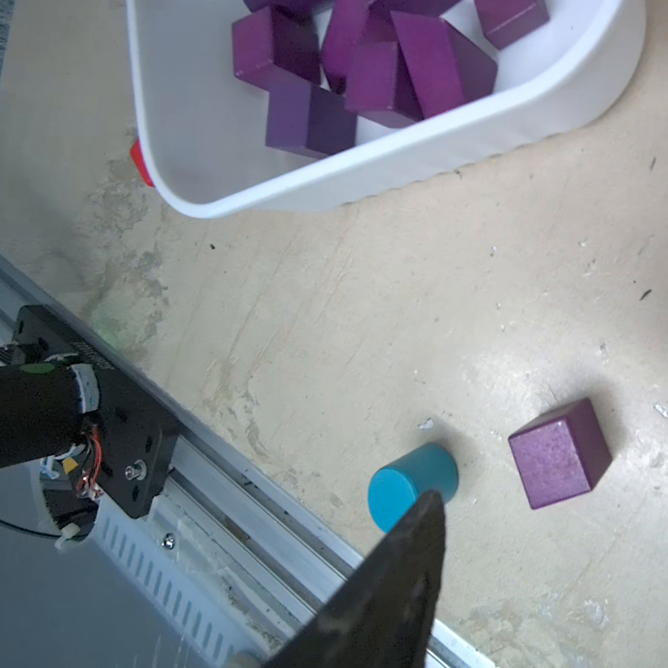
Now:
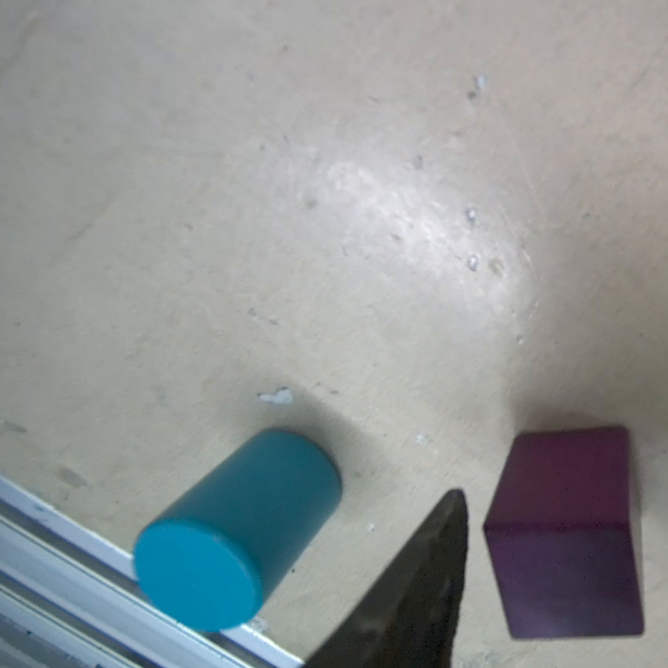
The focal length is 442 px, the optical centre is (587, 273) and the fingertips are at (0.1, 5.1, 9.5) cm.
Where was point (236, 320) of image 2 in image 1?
[408, 386]
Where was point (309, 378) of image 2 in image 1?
[439, 409]
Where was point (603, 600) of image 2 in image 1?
[567, 470]
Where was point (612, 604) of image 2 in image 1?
[571, 471]
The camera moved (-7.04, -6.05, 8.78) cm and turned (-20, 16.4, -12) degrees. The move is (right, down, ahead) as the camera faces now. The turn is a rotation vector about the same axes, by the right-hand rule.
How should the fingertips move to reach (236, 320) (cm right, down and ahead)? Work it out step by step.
Match in image 1: (408, 386)
Lens distortion: small
Corrected for the turn = (408, 386) rotated by (20, -16.4, 12) degrees = (233, 174)
Parallax in y = 174 - 320 = -146 px
Pixels from centre = 174 - 273 = -99 px
Depth = (focal length * move down - pixels from centre * move ahead) / parallax = (442 * (-6.05) - (-99) * 8.78) / (-146) = (-2674.1 - (-869.22)) / (-146) = -1804.88 / (-146) = 12.4 cm
Right of the camera = (x - centre x) * depth / focal length = (236 - 587) * 12.4 / 442 = -9.8 cm
Down from the camera = (y - centre y) * depth / focal length = (320 - 273) * 12.4 / 442 = 1.3 cm
Offset = (right, down, depth) - fingertips = (-9.8, 1.3, 12.4) - (0.1, 5.1, 9.5) = (-9.9, -3.8, 2.9) cm
Would closing now pinch that exact spot? no
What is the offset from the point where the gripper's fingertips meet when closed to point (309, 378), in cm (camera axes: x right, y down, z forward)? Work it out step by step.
Match in image 1: (439, 409)
Lens distortion: small
Corrected for the turn = (439, 409) rotated by (20, -16.4, 12) degrees = (274, 207)
Parallax in y = 207 - 378 = -171 px
Pixels from centre = 207 - 273 = -66 px
Depth = (focal length * move down - pixels from centre * move ahead) / parallax = (442 * (-6.05) - (-66) * 8.78) / (-171) = (-2674.1 - (-579.48)) / (-171) = -2094.62 / (-171) = 12.2 cm
Right of the camera: about -7.7 cm
Down from the camera: about 2.7 cm
Offset = (right, down, depth) - fingertips = (-7.7, 2.7, 12.2) - (0.1, 5.1, 9.5) = (-7.8, -2.4, 2.7) cm
Would closing now pinch that exact spot? no
